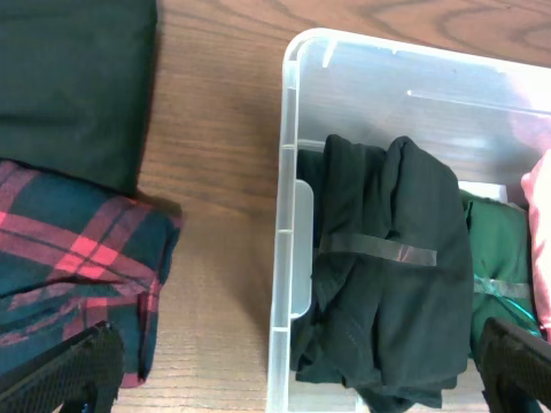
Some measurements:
A hand reaching in from which edge of the photo is more likely to knock the plaid at 46,250, left or right?
Options: right | left
Answer:
left
If something struck the black garment at 380,333 on its right as seen in the photo, would the black garment at 380,333 move toward the middle or the edge of the frame?
Options: the middle | the edge
Answer:
the middle
